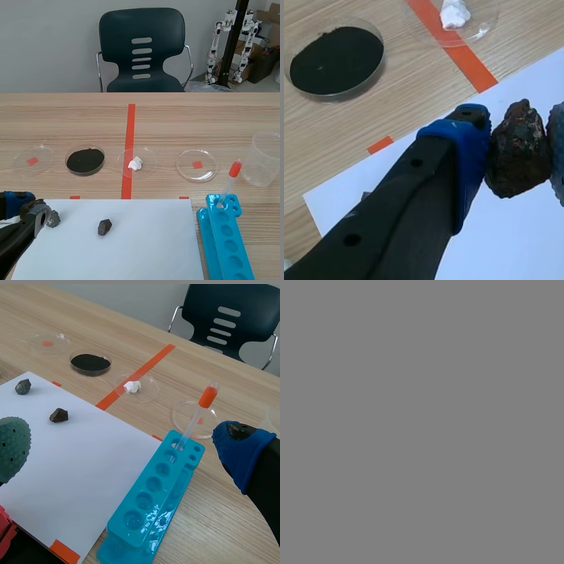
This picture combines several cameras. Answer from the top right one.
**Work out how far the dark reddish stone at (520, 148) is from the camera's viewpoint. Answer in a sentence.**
The dark reddish stone at (520, 148) is at a depth of 13.2 cm.

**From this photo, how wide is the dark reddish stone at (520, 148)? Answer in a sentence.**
A grasp on the dark reddish stone at (520, 148) requires a jaw opening of about 2.0 cm.

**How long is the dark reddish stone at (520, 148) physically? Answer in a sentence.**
The longest side of the dark reddish stone at (520, 148) is approximately 3.2 cm.

